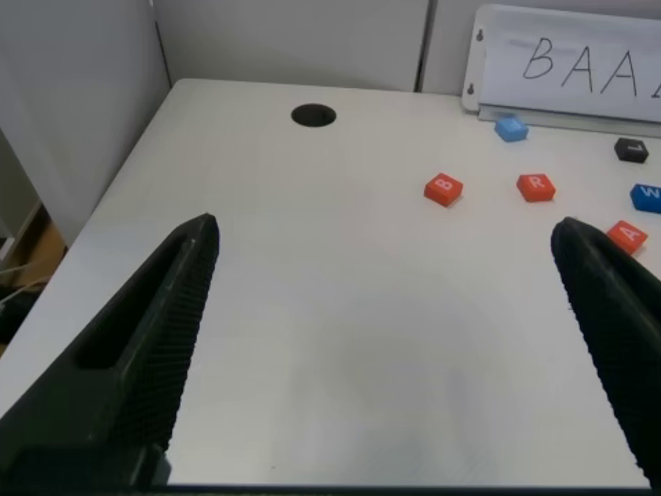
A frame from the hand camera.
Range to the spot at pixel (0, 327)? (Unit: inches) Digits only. 45.3
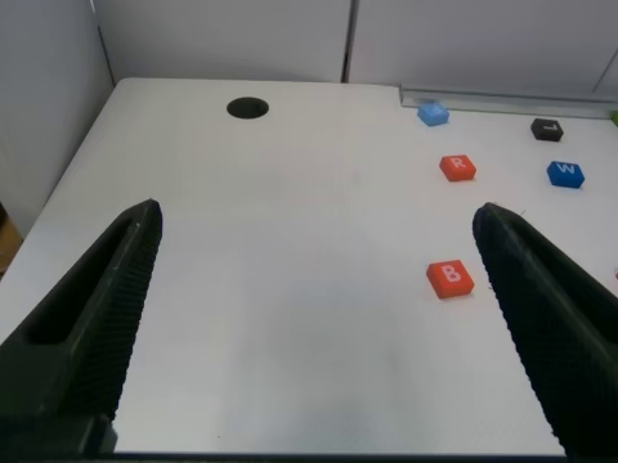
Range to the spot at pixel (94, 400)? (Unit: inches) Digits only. 3.0
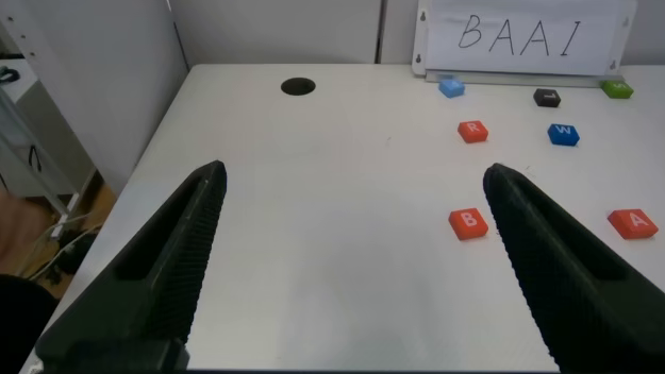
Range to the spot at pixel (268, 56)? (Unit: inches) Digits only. 25.5
